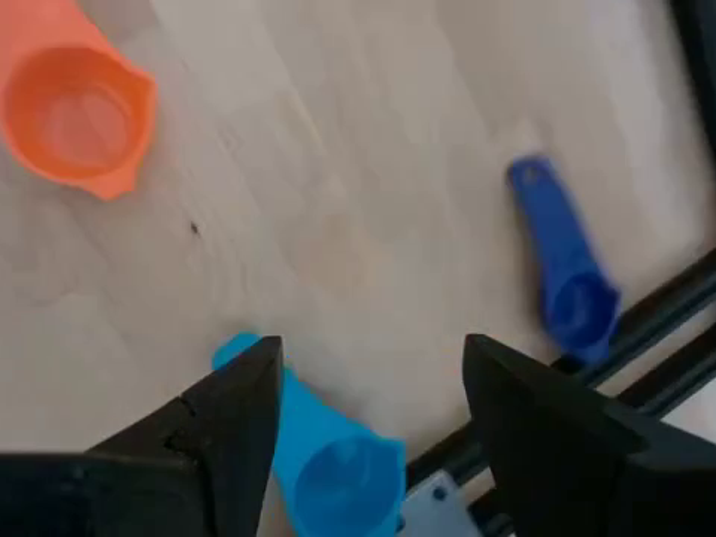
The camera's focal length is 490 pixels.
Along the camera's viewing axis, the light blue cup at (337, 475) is 29 centimeters out.
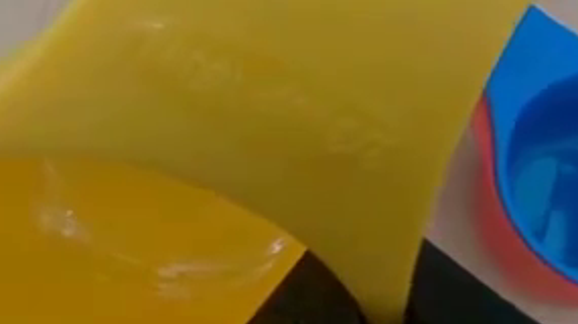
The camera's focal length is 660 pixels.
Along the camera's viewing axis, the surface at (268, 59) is 6 centimeters out.
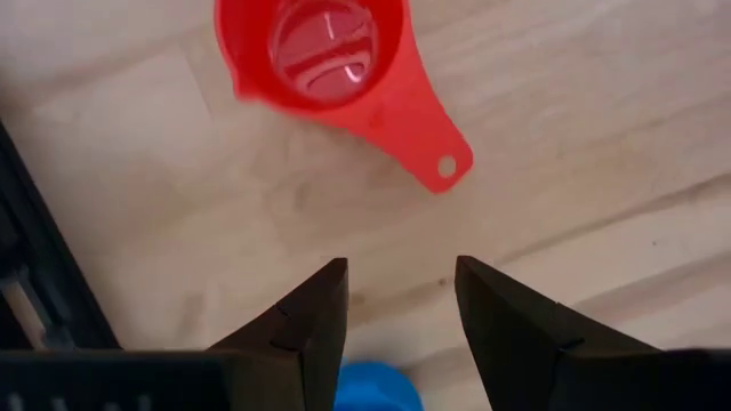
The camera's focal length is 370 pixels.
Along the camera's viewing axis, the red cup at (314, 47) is 21 centimeters out.
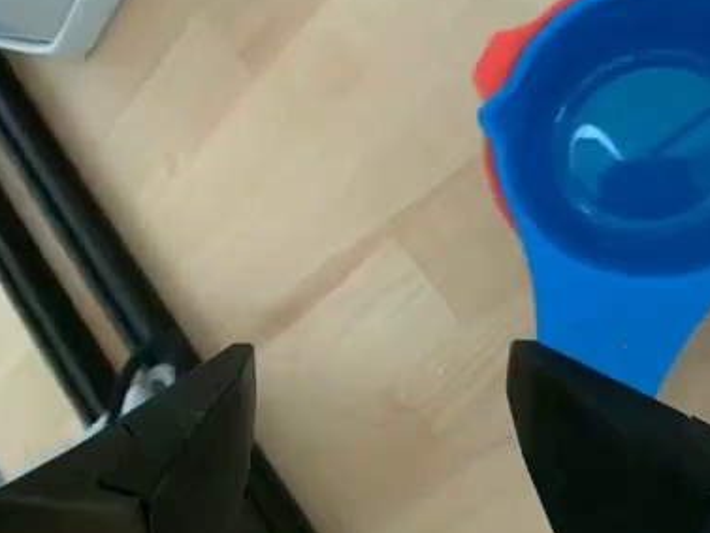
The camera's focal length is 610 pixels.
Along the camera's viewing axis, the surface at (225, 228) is 28 centimeters out.
